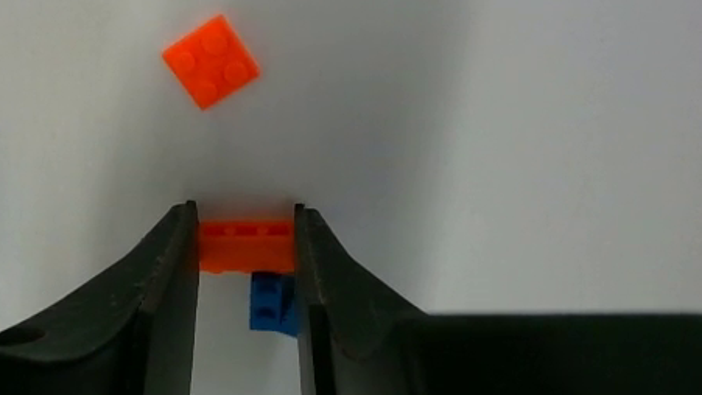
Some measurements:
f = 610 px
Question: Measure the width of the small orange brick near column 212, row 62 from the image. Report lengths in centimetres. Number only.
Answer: 1.6

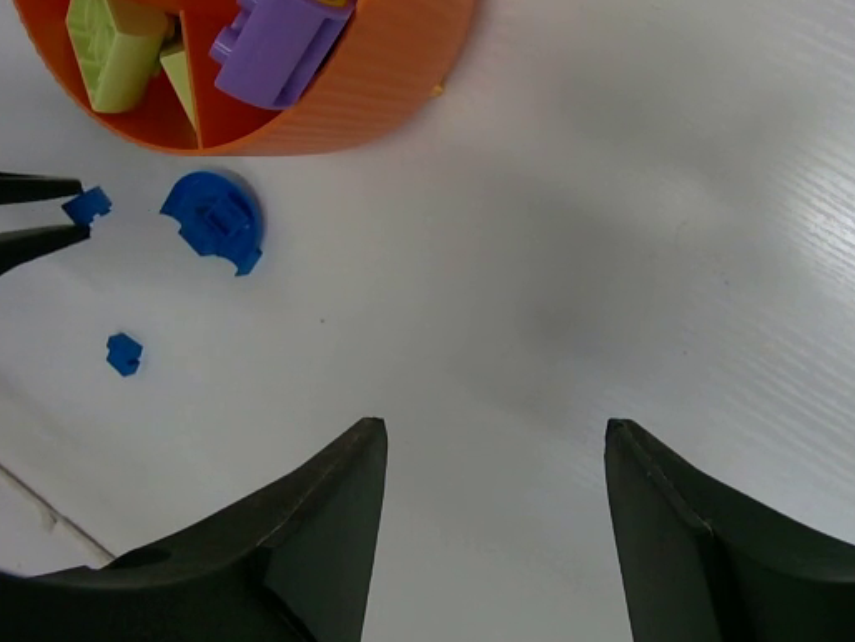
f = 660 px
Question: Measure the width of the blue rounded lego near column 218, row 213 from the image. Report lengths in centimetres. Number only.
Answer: 5.1

